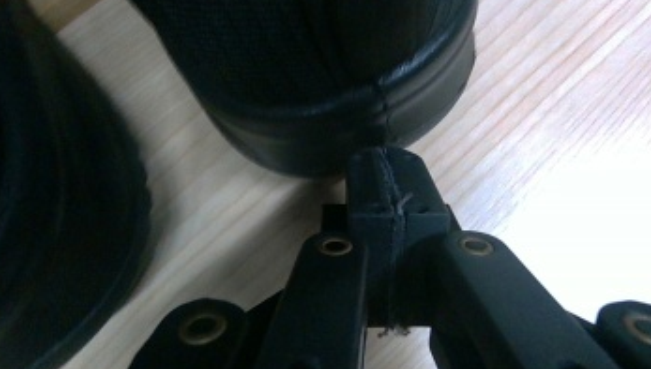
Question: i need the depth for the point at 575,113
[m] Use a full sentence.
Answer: The range from the camera to the point at 575,113 is 0.124 m.

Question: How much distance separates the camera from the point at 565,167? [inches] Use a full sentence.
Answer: Seen from the camera, the point at 565,167 lies at a depth of 4.8 in.

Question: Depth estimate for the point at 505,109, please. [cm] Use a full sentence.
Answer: From where the picture was taken, the point at 505,109 is about 12.7 cm away.

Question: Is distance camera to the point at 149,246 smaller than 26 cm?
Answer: Yes.

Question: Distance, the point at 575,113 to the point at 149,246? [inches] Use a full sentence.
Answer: From the point at 575,113 to the point at 149,246 it is 5.5 in.

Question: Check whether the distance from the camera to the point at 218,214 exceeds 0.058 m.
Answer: Yes.

